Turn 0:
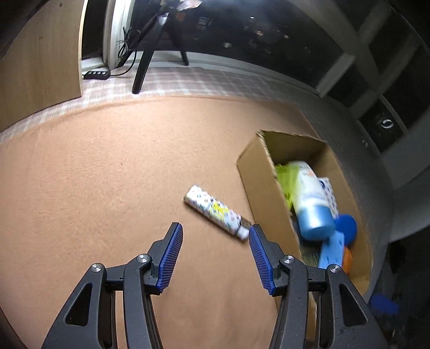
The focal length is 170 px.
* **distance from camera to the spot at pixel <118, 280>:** 6.1cm.
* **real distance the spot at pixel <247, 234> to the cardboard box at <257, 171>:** 7.5cm.
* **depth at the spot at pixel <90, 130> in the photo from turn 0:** 18.7cm.
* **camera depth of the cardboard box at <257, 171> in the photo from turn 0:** 18.7cm.
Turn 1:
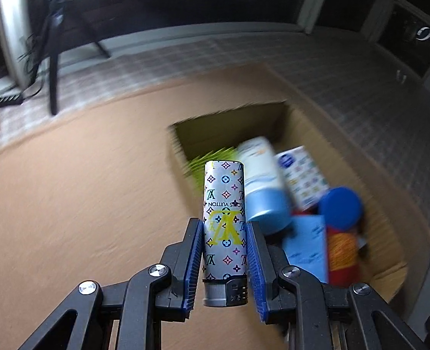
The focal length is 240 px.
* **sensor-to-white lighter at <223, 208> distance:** 11.7cm.
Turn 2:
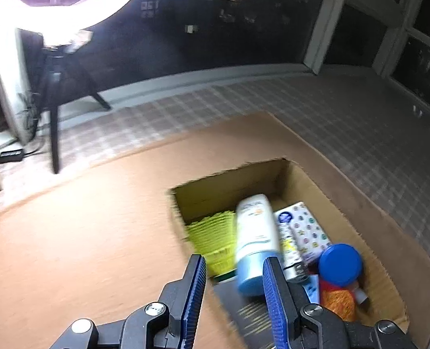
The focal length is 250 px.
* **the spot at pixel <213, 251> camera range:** 24.7cm.
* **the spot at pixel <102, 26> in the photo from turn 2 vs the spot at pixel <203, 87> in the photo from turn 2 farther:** The spot at pixel <203, 87> in the photo from turn 2.
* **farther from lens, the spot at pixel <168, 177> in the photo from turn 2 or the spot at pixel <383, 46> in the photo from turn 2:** The spot at pixel <383, 46> in the photo from turn 2.
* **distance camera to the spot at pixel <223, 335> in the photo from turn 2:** 21.6cm.
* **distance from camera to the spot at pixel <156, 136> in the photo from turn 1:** 31.4cm.
